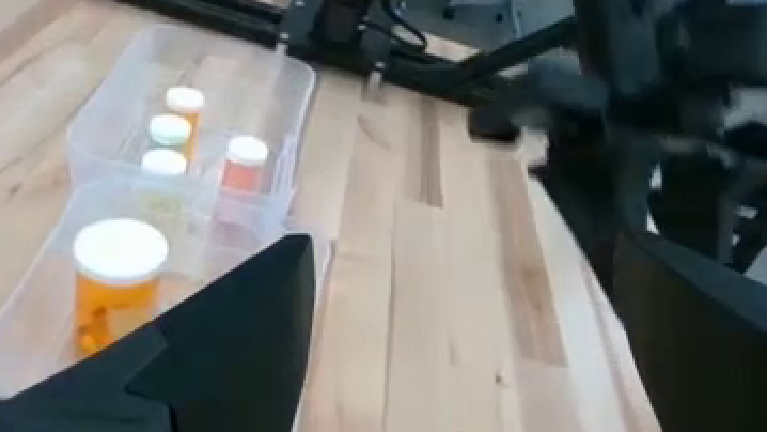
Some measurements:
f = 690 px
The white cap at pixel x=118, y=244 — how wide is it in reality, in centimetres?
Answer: 4.5
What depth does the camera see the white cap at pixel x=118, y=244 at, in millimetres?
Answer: 355
